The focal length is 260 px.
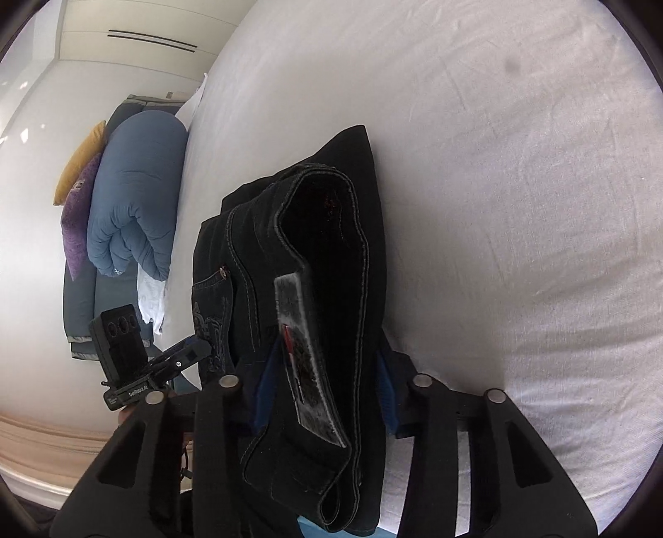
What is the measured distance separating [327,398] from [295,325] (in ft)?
0.116

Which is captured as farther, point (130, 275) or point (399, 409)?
point (130, 275)

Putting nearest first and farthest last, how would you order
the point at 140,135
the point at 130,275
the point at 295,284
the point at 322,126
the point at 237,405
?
the point at 237,405, the point at 295,284, the point at 322,126, the point at 140,135, the point at 130,275

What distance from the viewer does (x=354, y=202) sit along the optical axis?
0.374 feet

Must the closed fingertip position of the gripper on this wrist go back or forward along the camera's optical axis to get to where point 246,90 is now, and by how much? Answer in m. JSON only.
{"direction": "forward", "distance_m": 0.251}

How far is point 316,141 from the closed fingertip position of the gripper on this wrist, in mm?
147

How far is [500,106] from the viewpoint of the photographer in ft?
0.252

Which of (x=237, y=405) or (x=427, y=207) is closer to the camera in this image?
(x=237, y=405)

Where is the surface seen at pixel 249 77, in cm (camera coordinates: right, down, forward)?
(-15.7, -38.6, 38.6)

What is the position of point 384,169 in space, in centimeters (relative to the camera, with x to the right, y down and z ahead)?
(3.1, -5.5, 12.9)

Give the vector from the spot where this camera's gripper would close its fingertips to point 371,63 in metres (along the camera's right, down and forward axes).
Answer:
(0.030, -0.186, 0.009)

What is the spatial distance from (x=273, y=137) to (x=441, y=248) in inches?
8.93

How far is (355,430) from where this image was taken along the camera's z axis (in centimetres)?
10.1

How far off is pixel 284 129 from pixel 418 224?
19.0 centimetres

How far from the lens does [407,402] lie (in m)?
0.073

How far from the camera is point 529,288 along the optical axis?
7.2 centimetres

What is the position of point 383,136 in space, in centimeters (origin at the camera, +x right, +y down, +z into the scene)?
(3.2, -7.7, 13.1)

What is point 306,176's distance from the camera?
0.358ft

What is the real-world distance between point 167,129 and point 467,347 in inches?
58.58

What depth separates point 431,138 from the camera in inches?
4.20

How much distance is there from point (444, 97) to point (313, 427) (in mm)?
181

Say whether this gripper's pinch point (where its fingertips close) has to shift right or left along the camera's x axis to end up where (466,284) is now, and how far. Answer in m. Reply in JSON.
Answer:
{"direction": "right", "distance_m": 0.055}

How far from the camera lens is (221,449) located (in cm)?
4.8

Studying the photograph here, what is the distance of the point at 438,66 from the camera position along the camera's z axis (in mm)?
99

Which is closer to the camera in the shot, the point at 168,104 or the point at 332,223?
the point at 332,223

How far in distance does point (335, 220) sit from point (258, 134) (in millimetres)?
246

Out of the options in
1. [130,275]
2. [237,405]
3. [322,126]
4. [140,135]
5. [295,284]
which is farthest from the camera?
[130,275]
